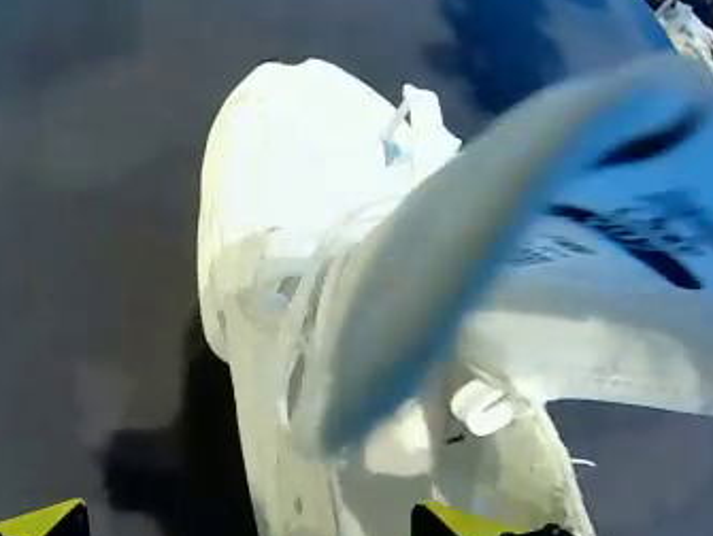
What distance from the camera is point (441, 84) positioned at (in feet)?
0.802

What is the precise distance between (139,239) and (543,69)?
0.274 metres

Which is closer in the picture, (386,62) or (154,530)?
(154,530)

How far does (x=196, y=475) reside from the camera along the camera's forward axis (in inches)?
6.32

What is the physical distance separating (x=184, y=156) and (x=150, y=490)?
15.4cm

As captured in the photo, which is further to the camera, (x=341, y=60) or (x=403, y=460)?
(x=341, y=60)

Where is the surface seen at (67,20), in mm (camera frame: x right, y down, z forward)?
(-173, -175, 219)

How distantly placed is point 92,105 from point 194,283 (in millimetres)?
121

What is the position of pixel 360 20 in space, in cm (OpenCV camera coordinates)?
(1.1, -15.4, 25.0)

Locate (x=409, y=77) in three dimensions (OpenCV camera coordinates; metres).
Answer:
(0.035, -0.109, 0.242)

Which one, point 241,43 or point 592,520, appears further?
point 241,43

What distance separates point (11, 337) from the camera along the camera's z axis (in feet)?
0.523

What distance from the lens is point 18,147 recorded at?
0.614ft

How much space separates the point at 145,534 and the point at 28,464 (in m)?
0.063

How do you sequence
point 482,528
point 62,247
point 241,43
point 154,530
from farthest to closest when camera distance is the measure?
point 241,43 > point 62,247 > point 154,530 > point 482,528

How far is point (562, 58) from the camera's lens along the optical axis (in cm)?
28.0

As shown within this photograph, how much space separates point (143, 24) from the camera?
0.737ft

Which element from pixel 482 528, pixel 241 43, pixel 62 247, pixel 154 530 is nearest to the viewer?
pixel 482 528

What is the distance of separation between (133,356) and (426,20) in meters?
0.263

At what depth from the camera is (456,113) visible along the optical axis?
23.9 cm

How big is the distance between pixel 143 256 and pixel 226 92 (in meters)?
0.098

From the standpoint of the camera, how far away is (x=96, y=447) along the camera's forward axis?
0.154m

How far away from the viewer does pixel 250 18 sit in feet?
0.777
